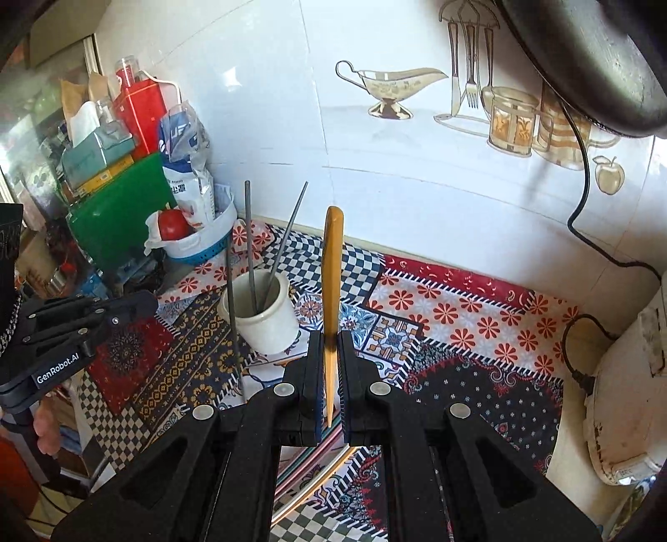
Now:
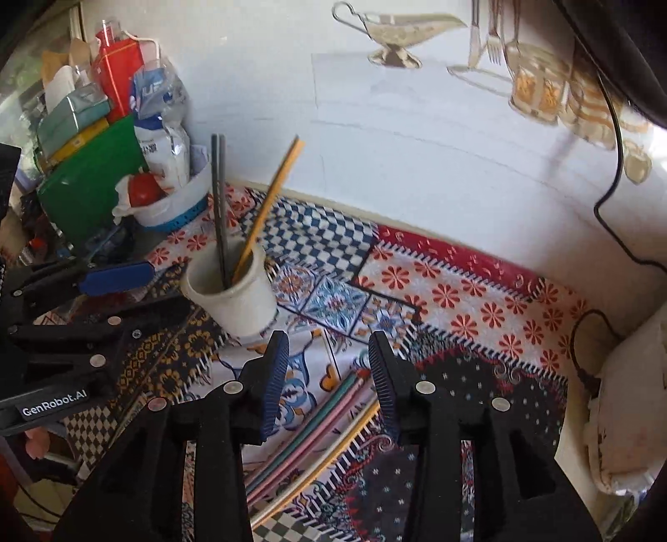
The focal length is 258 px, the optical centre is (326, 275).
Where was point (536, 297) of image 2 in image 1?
[528, 309]
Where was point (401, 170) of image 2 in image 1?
[401, 207]
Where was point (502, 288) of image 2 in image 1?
[496, 303]
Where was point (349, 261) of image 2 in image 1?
[360, 287]
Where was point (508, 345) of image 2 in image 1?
[503, 353]
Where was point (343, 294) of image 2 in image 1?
[356, 315]
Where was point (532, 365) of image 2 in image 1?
[526, 369]
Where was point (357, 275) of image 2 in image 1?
[367, 299]
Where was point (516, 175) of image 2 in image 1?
[499, 204]
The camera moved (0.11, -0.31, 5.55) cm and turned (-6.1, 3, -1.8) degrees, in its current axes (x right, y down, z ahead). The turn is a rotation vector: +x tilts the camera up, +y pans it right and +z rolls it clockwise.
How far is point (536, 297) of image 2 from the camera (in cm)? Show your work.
Match in image 1: (528, 309)
Lens distortion: too large to triangulate
Estimated depth ≈ 27.0 cm
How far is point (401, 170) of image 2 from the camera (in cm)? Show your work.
Match in image 1: (401, 207)
Lens distortion: too large to triangulate
Estimated depth ≈ 28.5 cm
